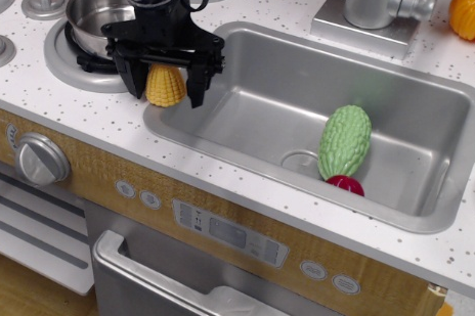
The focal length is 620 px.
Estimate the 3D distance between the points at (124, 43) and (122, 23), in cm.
1.7
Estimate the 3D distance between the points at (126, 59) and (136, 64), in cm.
2.5
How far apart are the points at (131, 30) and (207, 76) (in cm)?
7.1
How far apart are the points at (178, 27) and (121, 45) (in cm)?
5.3
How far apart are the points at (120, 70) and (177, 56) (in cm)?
5.2
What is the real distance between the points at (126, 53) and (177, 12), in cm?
5.9
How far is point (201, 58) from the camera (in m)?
0.490
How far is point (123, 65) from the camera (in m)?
0.514
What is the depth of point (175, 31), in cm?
48.0
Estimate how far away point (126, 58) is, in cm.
50.6
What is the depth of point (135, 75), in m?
0.529
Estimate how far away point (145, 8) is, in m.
0.447
